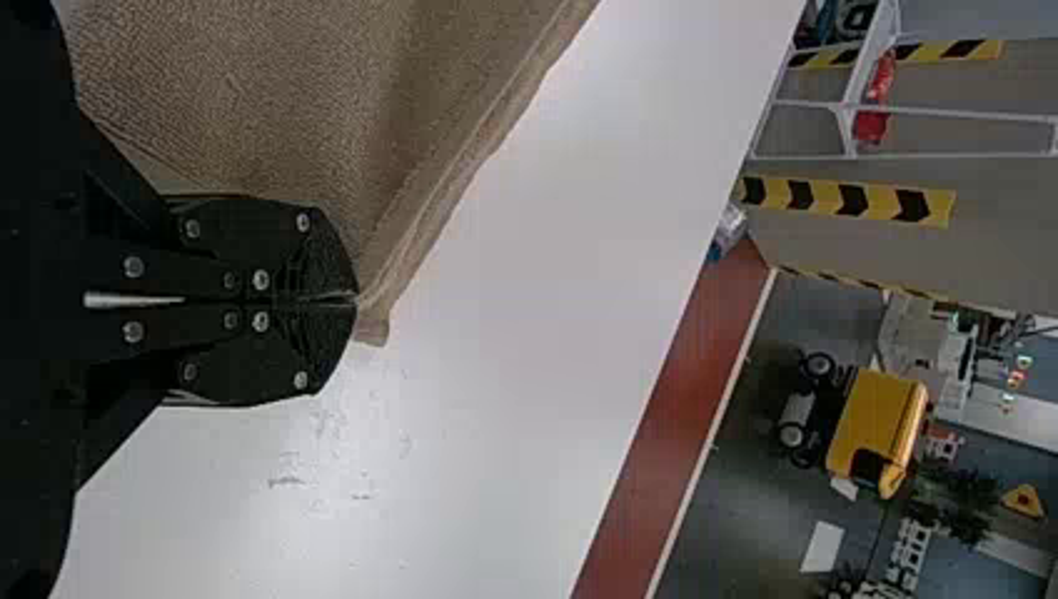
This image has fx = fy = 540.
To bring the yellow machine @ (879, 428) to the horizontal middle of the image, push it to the left.
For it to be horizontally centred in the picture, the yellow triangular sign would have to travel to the left.
